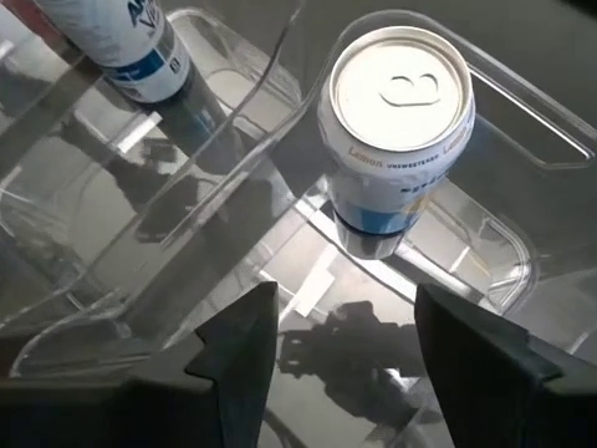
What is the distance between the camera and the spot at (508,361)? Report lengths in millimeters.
The spot at (508,361) appears at a camera distance of 64 millimeters.
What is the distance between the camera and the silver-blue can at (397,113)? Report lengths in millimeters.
The silver-blue can at (397,113) appears at a camera distance of 156 millimeters.
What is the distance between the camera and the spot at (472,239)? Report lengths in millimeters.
The spot at (472,239) appears at a camera distance of 263 millimeters.
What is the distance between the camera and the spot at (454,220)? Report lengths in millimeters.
The spot at (454,220) appears at a camera distance of 268 millimeters.
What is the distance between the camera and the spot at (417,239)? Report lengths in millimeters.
The spot at (417,239) appears at a camera distance of 268 millimeters.
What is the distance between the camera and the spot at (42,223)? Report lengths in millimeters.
The spot at (42,223) appears at a camera distance of 304 millimeters.
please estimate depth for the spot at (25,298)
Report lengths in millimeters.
The depth of the spot at (25,298) is 291 millimeters.
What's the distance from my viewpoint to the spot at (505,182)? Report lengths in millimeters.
The z-distance from the camera to the spot at (505,182) is 270 millimeters.
